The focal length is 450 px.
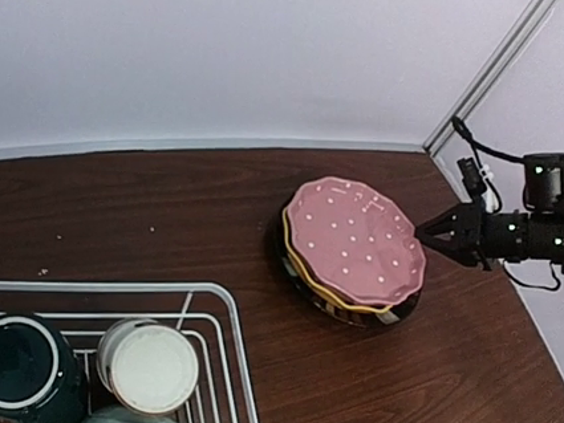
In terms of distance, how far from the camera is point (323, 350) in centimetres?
49.8

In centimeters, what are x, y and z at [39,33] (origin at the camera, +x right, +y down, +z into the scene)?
(-26.5, -20.6, 42.3)

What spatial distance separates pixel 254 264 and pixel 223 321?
92mm

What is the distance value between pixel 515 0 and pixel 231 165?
1.943 ft

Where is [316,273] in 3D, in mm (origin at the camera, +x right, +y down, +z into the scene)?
(39, 70, 497)

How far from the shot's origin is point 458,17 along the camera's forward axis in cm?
66.8

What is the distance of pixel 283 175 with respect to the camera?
668 mm

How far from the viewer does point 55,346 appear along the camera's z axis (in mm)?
273

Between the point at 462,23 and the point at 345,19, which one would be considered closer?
the point at 345,19

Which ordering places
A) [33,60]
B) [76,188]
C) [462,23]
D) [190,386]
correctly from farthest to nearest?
1. [462,23]
2. [76,188]
3. [33,60]
4. [190,386]

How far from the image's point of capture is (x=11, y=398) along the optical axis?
0.241 metres

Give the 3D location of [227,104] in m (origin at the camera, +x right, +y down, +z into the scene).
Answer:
(-0.077, -0.157, 0.634)

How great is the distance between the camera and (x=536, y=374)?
0.622 meters

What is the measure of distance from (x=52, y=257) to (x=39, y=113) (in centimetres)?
19.8

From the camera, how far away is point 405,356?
0.541 m

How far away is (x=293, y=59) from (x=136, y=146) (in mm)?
255

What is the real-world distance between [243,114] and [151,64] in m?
0.176

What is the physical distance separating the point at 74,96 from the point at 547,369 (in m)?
0.836

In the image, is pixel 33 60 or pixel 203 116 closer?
pixel 33 60

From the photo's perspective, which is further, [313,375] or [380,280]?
[380,280]

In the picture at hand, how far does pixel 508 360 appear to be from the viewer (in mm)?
616

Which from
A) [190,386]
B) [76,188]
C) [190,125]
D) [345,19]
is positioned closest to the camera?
[190,386]

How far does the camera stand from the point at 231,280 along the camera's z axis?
1.674 ft
